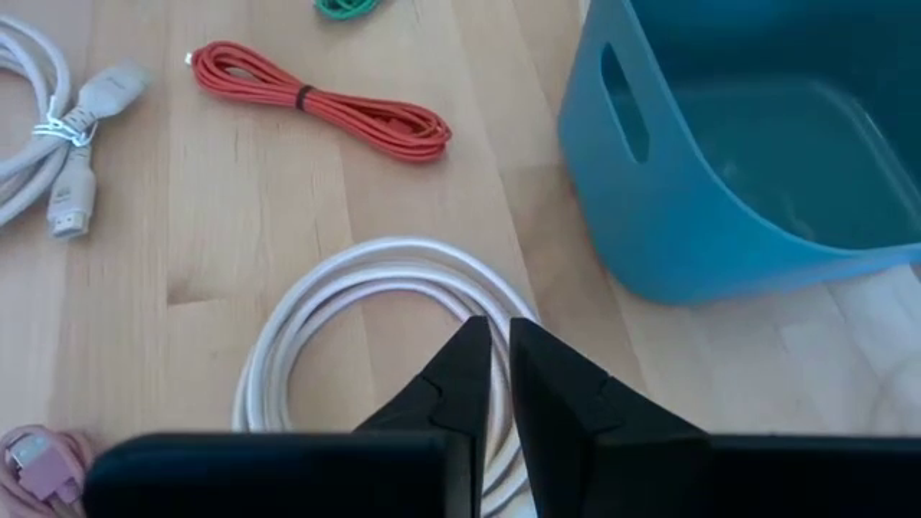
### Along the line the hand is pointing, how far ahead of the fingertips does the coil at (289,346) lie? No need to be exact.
Approx. 0.09 m.

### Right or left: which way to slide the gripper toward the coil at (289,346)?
Left.

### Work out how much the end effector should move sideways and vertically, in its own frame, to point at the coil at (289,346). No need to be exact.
Left: 0.09 m, then down: 0.06 m.

